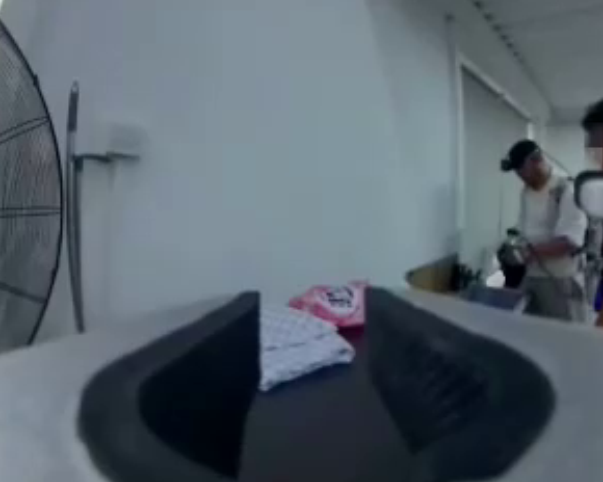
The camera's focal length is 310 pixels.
Camera-to-point (391, 140) range?
Options: 1.0 meters | 1.4 meters | 2.0 meters
1.4 meters
Okay, point (144, 94) versus point (487, 264): which one's closer to the camera?
Options: point (144, 94) | point (487, 264)
point (144, 94)
Depth-wise, how much farther is point (473, 125) than point (416, 212)?
Options: 0.5 meters | 0.7 meters
0.7 meters
What is the Euclidean distance between point (473, 125) and point (487, 264)?
Options: 5.4 meters | 2.8 meters | 1.5 meters
1.5 meters
I want to know how far point (354, 223) is from the camera.
Options: 0.6 meters | 0.3 meters | 0.1 meters | 1.3 meters
1.3 meters
Depth reading at point (508, 50)?
Options: 4.1 meters | 1.3 meters | 2.3 meters
2.3 meters
